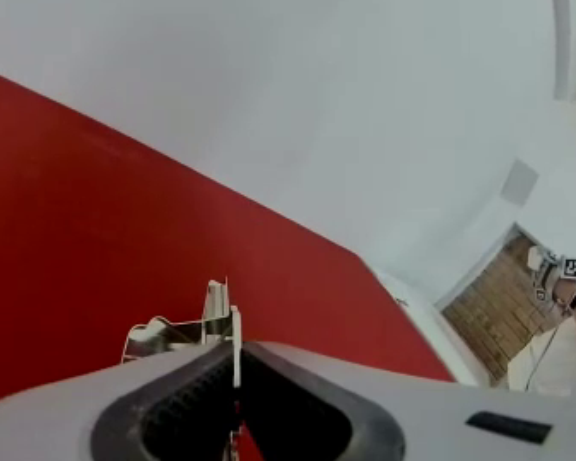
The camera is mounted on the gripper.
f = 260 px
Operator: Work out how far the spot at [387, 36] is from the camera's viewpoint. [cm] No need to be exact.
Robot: I'd say 44 cm.
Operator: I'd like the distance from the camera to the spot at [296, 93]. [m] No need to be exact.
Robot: 0.43 m.
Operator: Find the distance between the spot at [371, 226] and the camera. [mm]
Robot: Roughly 833 mm from the viewpoint.
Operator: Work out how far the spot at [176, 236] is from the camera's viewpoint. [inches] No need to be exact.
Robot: The camera is 10 in from the spot at [176, 236].
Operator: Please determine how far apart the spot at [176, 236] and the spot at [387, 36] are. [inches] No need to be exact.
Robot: They're about 21 in apart.
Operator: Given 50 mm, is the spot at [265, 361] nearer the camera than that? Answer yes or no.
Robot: No.
